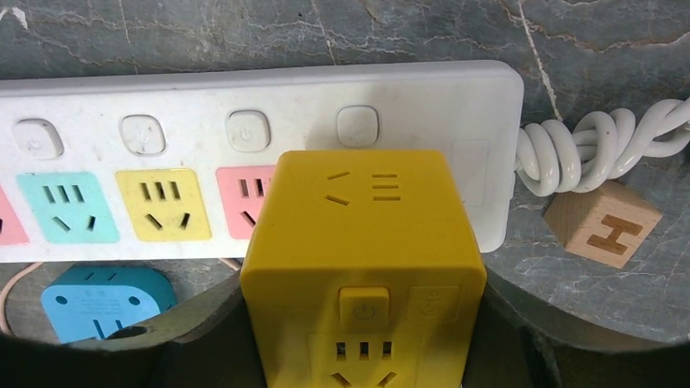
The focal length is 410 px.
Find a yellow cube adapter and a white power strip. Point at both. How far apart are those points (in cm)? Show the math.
Yellow cube adapter: at (362, 276), depth ≈ 9.5 cm
White power strip: at (199, 122), depth ≈ 15.2 cm
Offset across the image ≈ 7.9 cm
Depth offset = 15.2 − 9.5 = 5.7 cm
Distance = √(offset across the image² + depth offset²) = √(7.9² + 5.7²) = 9.7 cm
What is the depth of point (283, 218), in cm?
10.8
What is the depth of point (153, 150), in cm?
15.8
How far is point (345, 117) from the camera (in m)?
0.149
